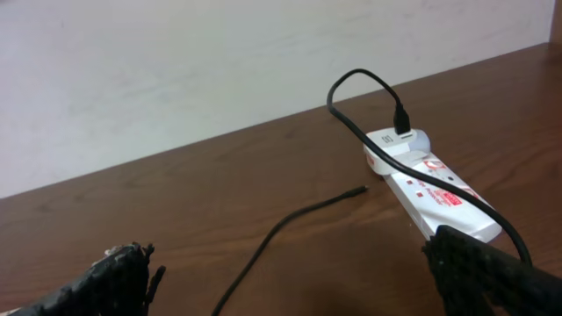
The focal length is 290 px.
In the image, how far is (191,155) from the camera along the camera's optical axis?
563 millimetres

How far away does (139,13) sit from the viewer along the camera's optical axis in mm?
499

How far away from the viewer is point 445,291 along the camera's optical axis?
0.086 m

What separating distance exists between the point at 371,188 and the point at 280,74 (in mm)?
312

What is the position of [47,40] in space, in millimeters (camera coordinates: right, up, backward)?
(-424, 213, -518)

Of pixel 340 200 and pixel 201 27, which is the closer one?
pixel 340 200

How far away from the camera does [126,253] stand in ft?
0.276

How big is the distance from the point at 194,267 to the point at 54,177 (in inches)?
22.03

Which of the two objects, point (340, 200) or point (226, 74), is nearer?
point (340, 200)

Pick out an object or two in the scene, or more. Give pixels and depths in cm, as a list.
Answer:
- charger (302, 209): 35.4 cm

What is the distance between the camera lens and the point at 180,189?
473mm

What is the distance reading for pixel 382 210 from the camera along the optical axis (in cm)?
31.9

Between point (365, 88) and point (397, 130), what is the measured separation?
0.922 ft

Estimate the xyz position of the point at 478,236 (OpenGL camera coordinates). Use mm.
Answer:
(171, -69, -242)

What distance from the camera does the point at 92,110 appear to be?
58.6 centimetres

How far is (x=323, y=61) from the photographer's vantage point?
0.555 metres

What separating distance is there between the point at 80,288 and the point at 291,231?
0.275m

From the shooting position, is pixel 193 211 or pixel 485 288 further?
pixel 193 211
